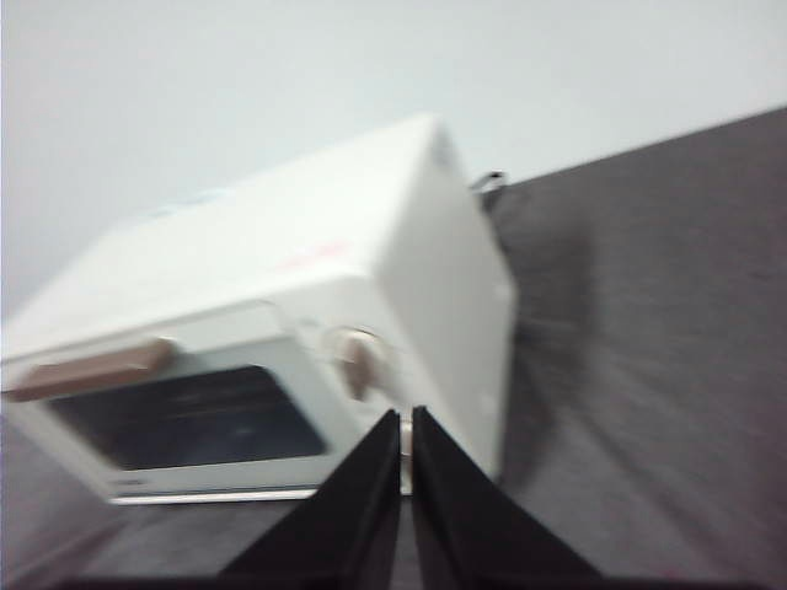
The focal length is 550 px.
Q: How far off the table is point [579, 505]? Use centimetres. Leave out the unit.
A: 0.0
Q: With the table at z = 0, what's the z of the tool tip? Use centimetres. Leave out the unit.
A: 23.4
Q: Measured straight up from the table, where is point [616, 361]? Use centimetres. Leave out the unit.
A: 0.0
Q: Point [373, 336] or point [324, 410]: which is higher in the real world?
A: point [373, 336]
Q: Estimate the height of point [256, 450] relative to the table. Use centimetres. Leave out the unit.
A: 7.3
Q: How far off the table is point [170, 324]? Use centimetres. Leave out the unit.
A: 19.5
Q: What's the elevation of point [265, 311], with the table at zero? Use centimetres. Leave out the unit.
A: 19.0
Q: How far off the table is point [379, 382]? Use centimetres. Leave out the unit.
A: 13.1
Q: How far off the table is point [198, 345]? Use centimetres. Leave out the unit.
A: 17.6
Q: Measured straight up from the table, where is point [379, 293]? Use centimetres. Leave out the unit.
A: 18.7
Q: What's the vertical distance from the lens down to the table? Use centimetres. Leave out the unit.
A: 31.9
